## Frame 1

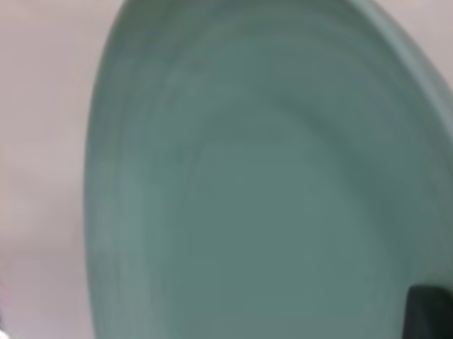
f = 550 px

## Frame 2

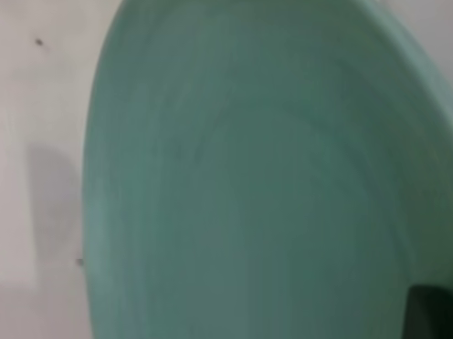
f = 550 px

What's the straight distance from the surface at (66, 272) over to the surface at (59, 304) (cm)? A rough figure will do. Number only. 2
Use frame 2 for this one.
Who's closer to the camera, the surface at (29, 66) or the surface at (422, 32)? surface at (29, 66)
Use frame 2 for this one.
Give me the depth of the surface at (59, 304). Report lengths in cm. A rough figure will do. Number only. 36
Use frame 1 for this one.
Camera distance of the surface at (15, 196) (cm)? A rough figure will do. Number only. 38
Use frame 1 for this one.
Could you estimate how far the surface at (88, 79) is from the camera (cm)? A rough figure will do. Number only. 42
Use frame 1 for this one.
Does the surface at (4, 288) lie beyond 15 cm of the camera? yes
